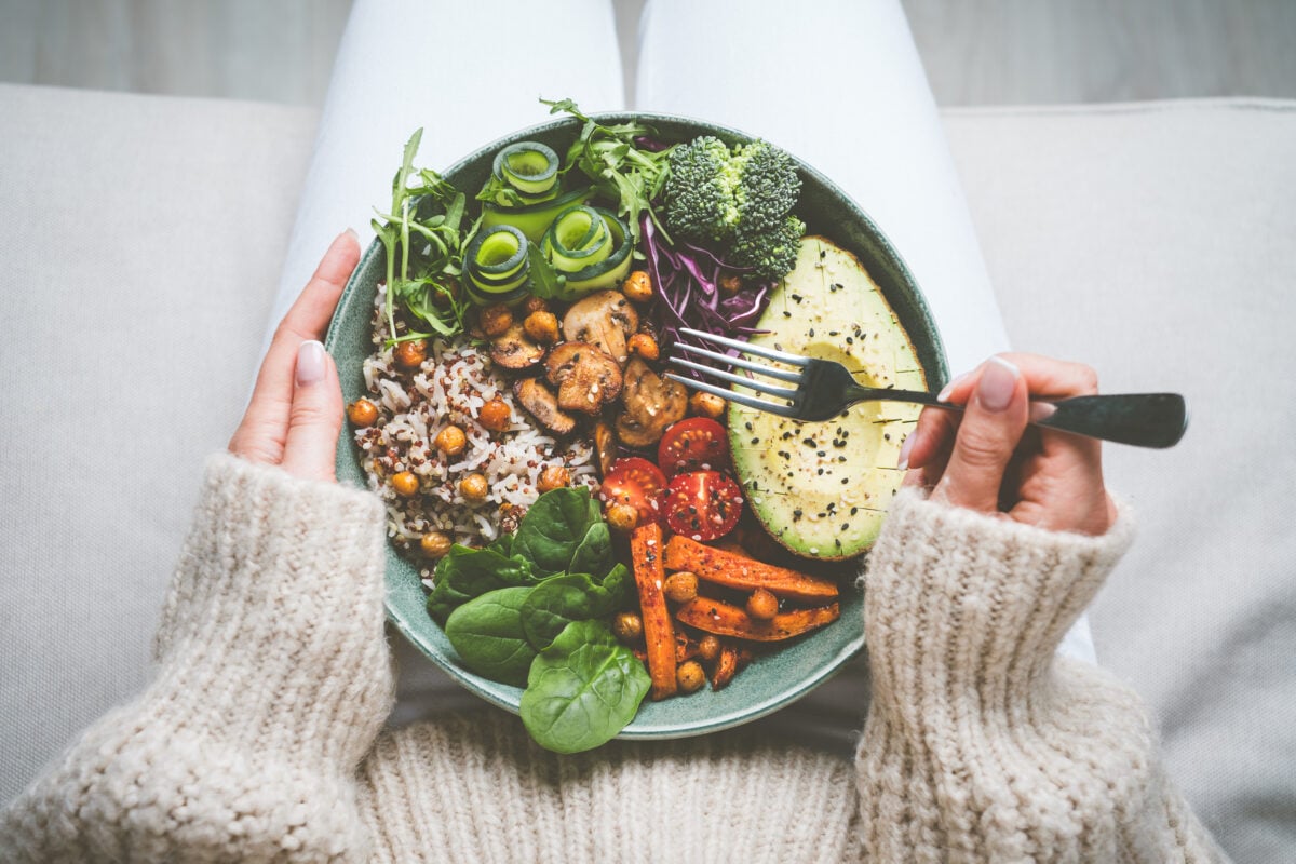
### How far is the green ceramic bowl at x=760, y=674 from me, looking through this camera? In cm, please. Leave out the unit.
34.5

### How far is the broccoli floret at x=737, y=202 from where the picture was taken? In cm, please. Leave out the unit.
33.6

### Which of the avocado half at x=840, y=450 or the spot at x=81, y=335 is the shorter distance from the camera?
avocado half at x=840, y=450

### How far away from the viewer does the sliced mushroom at x=648, y=406 sit? In cm, please. Leave out the unit.
35.1

### Between the spot at x=525, y=405 and the spot at x=183, y=434, which is further from where the shot was taken?
spot at x=183, y=434

